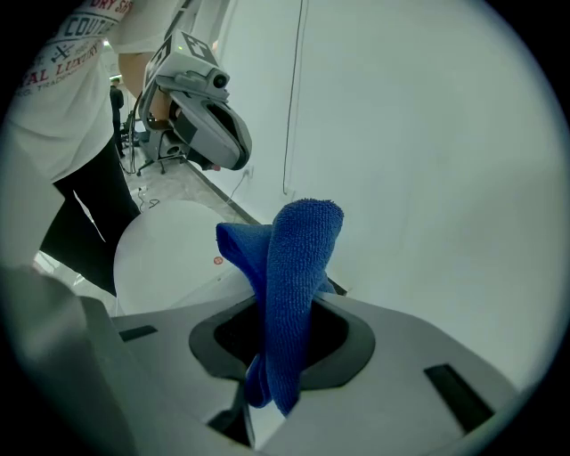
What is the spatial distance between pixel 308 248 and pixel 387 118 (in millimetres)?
572

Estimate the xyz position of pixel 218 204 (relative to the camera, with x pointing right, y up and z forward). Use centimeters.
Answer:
(-63.7, 20.8, 119.5)

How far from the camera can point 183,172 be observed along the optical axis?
1521 mm

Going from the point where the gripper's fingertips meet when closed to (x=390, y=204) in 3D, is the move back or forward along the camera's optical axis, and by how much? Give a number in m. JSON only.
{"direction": "forward", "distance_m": 0.342}

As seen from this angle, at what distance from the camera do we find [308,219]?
8.5 cm

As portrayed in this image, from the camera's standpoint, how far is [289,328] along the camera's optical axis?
0.069 meters

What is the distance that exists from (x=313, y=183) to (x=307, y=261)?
60.9 cm

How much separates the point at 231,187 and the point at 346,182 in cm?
93.6

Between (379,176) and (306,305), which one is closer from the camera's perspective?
(306,305)

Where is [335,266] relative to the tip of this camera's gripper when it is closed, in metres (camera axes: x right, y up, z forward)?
(0.293, -0.181, 0.632)

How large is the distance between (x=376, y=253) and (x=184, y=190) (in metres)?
1.783

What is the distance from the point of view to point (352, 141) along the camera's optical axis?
44.3 cm

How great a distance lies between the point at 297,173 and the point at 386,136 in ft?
1.408

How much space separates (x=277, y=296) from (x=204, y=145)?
0.133 metres

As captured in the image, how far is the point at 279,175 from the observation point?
73.8cm

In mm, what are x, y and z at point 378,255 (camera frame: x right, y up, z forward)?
(434, -136, 557)

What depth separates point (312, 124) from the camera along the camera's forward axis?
50.6 centimetres

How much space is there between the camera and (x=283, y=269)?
0.077 meters

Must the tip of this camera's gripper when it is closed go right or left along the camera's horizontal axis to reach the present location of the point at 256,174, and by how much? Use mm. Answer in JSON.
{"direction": "left", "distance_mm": 190}

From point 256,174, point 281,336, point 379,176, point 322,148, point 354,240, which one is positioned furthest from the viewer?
point 256,174

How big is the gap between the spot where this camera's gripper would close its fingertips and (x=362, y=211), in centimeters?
55.7

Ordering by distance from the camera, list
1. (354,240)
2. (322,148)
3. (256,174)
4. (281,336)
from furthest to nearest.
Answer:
(256,174) → (354,240) → (322,148) → (281,336)

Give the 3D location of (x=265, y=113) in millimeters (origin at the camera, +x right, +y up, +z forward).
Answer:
(-110, 622, 613)

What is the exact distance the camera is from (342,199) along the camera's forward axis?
572 millimetres

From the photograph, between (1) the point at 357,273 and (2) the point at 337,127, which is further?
(1) the point at 357,273

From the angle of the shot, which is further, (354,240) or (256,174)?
(256,174)

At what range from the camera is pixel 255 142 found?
0.749 m
